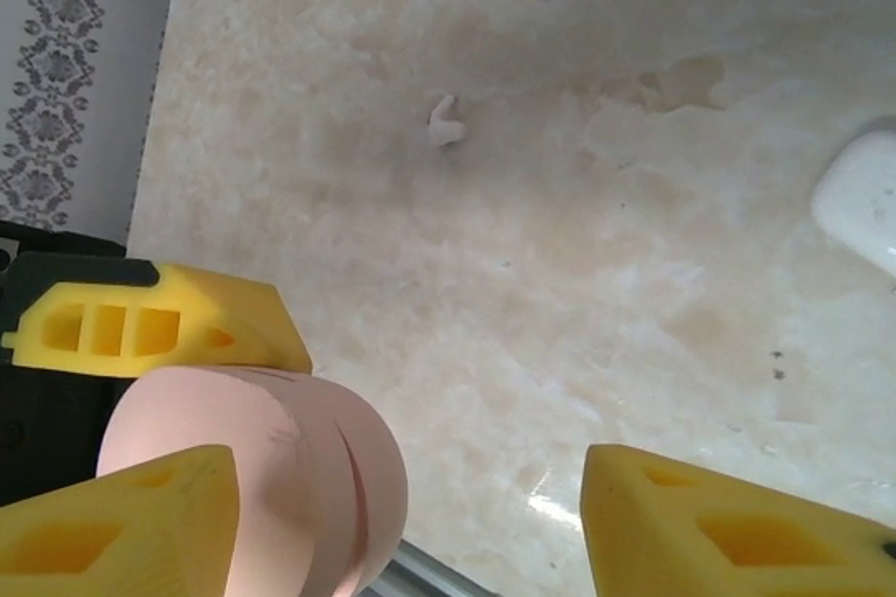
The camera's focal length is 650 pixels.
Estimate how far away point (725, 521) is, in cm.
7.0
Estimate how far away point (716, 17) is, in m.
0.303
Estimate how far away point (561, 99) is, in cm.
35.2
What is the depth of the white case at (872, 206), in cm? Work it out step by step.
Real size ≈ 5.2 cm
Endpoints: (872, 127), (872, 263)
Size in pixels = 263 - 127 = 136 px
Depth = focal length · real size / size in pixels = 650 · 5.2 / 136 = 24.9 cm
